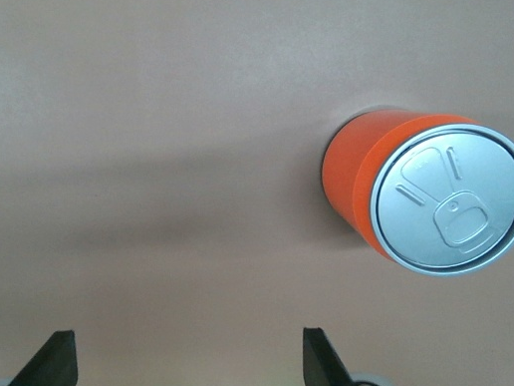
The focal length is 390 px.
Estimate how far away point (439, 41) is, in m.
0.546
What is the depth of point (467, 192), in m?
0.391
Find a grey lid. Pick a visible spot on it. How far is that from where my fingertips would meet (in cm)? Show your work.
Where the fingertips would meet: pixel (190, 334), depth ≈ 16.4 cm
Grey lid: pixel (450, 201), depth ≈ 39.4 cm
Forward = object depth − fingertip depth = 39.4 − 16.4 = 23.0 cm
Right of the fingertips ≈ 25.3 cm
Down from the fingertips ≈ -5.2 cm
Distance = √(forward² + right² + down²) = √(23.0² + 25.3² + (-5.2)²) = 34.6 cm
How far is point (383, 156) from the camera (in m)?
0.405
